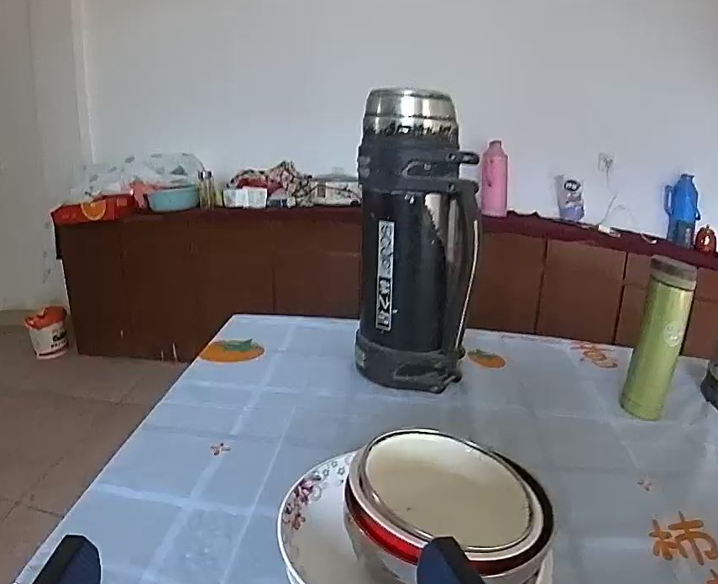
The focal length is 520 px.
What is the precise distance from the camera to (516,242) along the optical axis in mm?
2206

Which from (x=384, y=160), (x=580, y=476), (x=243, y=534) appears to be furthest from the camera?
(x=384, y=160)

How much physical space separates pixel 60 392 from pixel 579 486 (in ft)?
8.14

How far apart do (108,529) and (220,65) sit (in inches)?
105.78

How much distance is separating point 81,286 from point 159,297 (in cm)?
49.4

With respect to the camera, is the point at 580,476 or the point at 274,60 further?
the point at 274,60

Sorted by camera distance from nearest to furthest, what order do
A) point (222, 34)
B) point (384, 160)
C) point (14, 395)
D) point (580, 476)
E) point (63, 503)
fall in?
point (580, 476), point (384, 160), point (63, 503), point (14, 395), point (222, 34)

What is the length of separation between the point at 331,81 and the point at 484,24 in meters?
0.85

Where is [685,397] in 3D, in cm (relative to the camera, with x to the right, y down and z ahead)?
(46.9, 11.5, 61.6)

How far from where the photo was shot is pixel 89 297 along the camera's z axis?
252.9 centimetres

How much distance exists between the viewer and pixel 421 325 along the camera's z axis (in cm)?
57.3

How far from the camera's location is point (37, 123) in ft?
8.73

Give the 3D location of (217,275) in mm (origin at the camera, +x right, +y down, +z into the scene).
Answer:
(-670, -90, 2411)

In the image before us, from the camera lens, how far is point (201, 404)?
1.758ft

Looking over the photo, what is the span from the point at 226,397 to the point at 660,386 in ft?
1.71

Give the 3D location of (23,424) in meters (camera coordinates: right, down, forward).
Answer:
(-1.495, 0.547, 1.906)

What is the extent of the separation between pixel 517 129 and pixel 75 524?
2582mm

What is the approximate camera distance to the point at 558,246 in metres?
2.18

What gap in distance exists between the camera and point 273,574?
12.20 inches

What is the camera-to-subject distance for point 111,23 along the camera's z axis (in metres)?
2.52

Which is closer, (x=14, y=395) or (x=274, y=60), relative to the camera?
(x=14, y=395)

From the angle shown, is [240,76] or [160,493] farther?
[240,76]

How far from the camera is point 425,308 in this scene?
0.57 metres
